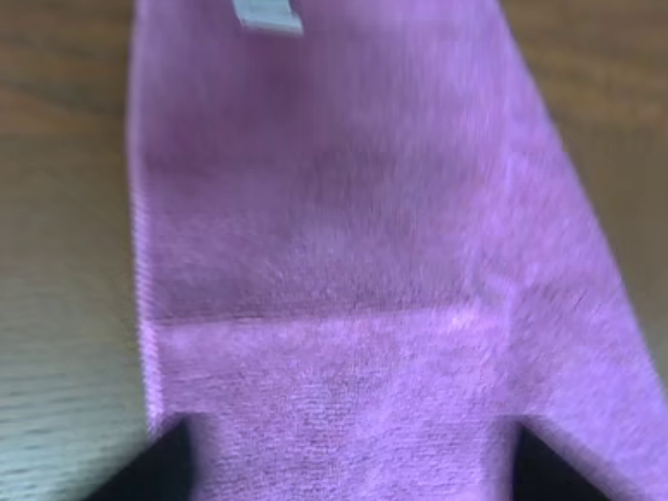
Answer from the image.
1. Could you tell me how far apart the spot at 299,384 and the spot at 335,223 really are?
2.4 inches.
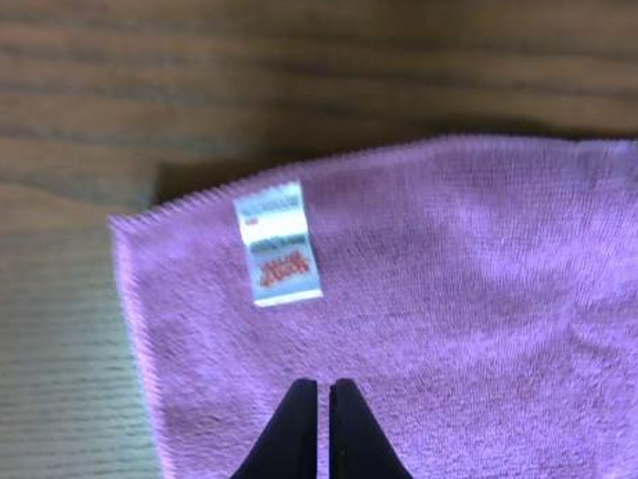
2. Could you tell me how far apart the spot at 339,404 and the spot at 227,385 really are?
3.2 inches.
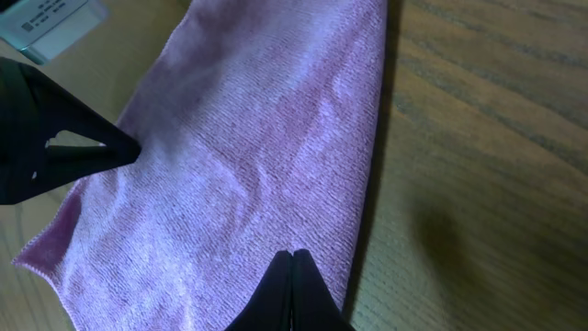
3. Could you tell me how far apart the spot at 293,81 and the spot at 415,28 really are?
2.8 inches.
